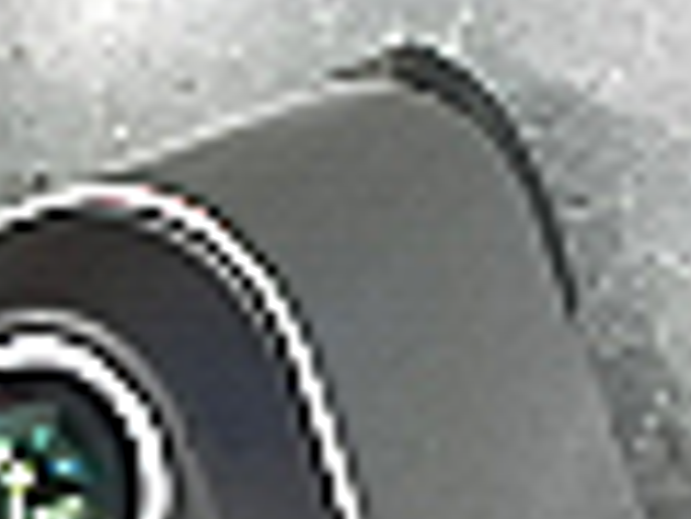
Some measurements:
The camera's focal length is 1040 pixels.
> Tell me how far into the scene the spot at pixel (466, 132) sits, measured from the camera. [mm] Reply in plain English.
The z-distance from the camera to the spot at pixel (466, 132) is 278mm.
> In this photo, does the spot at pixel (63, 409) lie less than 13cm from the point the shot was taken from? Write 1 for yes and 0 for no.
0
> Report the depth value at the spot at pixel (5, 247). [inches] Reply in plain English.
The camera sees the spot at pixel (5, 247) at a depth of 8.1in.
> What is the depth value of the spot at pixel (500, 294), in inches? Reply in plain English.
The spot at pixel (500, 294) appears at a camera distance of 9.9in.
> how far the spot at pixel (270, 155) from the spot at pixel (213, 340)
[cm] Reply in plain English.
Measured point to point, the spot at pixel (270, 155) and the spot at pixel (213, 340) are 5.2cm apart.
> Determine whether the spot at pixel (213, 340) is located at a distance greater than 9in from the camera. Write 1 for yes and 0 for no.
0
